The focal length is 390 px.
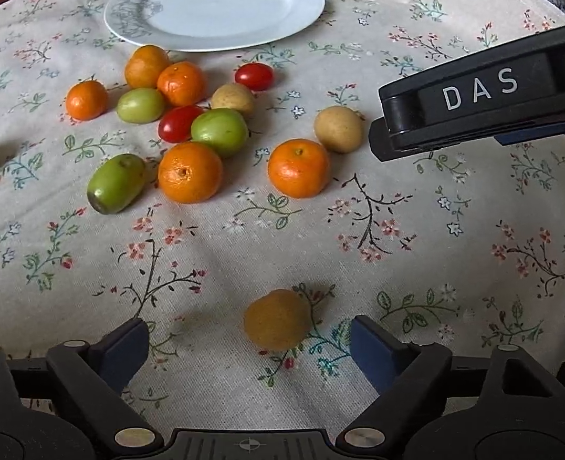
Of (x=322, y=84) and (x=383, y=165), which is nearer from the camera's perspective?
(x=383, y=165)

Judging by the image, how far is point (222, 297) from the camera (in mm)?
184

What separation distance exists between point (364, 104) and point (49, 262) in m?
0.227

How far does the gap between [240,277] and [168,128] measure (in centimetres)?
10.3

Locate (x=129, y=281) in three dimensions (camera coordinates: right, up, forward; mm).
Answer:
(-76, -26, 185)

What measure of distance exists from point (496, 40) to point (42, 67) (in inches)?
17.03

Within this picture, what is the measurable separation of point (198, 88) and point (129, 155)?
73 millimetres

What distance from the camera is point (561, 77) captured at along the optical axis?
0.072 m

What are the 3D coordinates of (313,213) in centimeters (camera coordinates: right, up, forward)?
(1.7, 0.9, 21.3)

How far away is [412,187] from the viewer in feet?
0.744

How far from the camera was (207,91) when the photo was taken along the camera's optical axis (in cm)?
26.1

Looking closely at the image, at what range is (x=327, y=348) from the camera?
17.5cm

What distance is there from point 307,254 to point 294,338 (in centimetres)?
5.0

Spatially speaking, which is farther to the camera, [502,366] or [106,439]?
[502,366]

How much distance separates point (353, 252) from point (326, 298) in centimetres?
3.0

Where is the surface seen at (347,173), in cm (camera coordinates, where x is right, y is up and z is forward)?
(3.9, 3.3, 22.9)

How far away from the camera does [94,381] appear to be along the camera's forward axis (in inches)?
3.01

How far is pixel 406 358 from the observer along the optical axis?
0.103 meters

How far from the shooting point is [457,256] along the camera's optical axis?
0.205 m

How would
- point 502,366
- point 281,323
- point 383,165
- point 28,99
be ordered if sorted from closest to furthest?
point 502,366, point 281,323, point 383,165, point 28,99

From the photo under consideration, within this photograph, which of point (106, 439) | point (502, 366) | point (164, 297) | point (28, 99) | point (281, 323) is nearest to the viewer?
point (106, 439)

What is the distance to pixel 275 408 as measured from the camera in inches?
6.28

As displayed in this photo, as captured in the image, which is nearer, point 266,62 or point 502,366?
point 502,366
